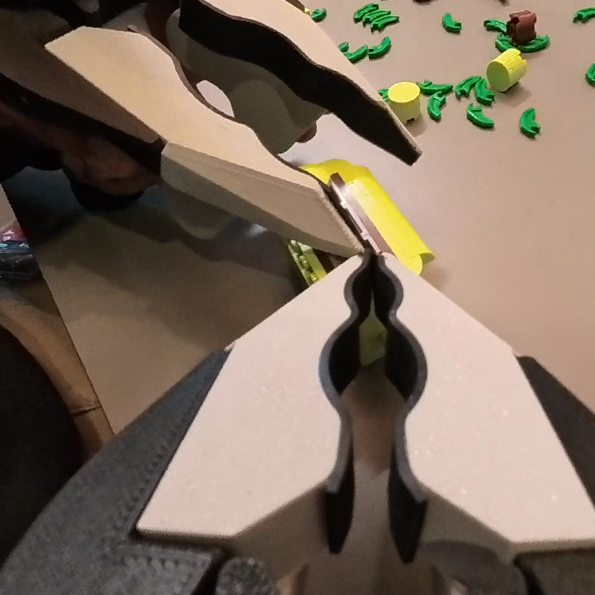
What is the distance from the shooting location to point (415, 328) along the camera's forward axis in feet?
0.326

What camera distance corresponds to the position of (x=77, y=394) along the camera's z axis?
0.738ft

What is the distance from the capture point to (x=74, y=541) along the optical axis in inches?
2.69

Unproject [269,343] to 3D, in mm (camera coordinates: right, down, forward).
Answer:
(-4, 9, 99)

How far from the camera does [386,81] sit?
0.271 meters

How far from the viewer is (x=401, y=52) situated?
282mm

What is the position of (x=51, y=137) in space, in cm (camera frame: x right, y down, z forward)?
(-8.8, -5.9, 20.2)

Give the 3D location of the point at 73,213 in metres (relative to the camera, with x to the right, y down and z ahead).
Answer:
(-0.108, -0.042, 0.271)

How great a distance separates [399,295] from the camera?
0.112m

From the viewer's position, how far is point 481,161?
0.224 metres

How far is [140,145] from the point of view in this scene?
0.145 meters

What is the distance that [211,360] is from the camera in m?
0.097
